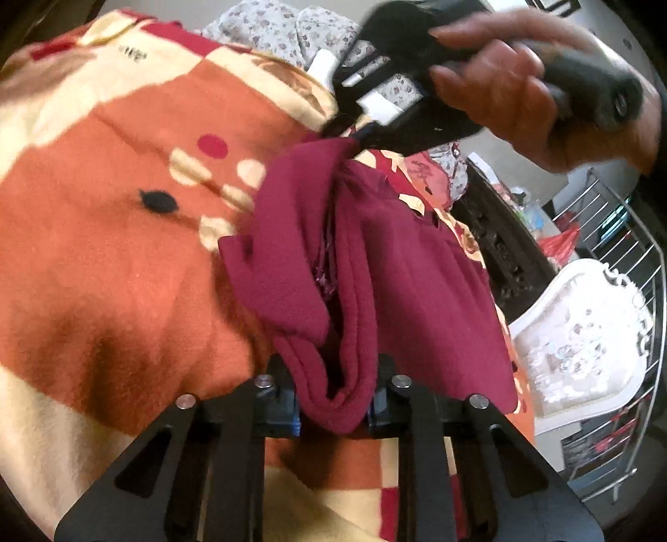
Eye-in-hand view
camera range to the point at (238, 146) (metres) = 0.190
sensor-to-point at (247, 485) distance (metres) = 0.041
farther of the point at (204, 190) and the point at (138, 237) = point at (204, 190)
nearest to cam (the point at (510, 188)|the point at (200, 106)) = point at (200, 106)
depth of the point at (244, 341) (metres) = 0.108
the point at (204, 190)–the point at (138, 237) distance (metres) = 0.059
